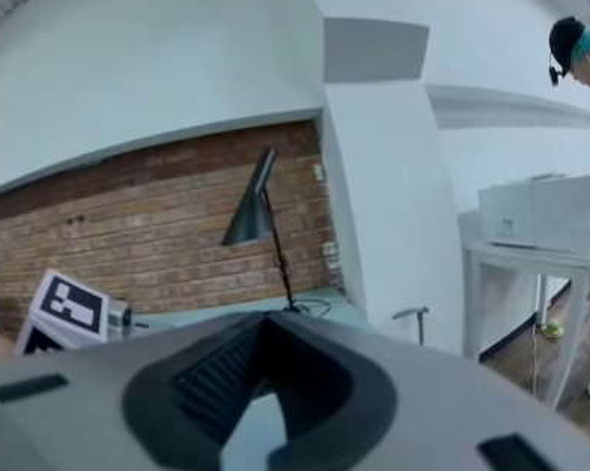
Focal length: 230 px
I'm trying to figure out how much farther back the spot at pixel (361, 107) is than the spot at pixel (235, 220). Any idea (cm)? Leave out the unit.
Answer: 10.4
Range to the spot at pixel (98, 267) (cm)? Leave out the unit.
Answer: 74.5
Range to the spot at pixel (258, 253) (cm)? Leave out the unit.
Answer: 84.2
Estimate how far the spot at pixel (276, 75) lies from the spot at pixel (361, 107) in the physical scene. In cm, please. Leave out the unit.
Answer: 31.7
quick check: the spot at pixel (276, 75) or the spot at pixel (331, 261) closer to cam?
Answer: spot at pixel (276, 75)
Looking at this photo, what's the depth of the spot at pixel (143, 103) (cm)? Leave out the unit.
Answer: 59.5
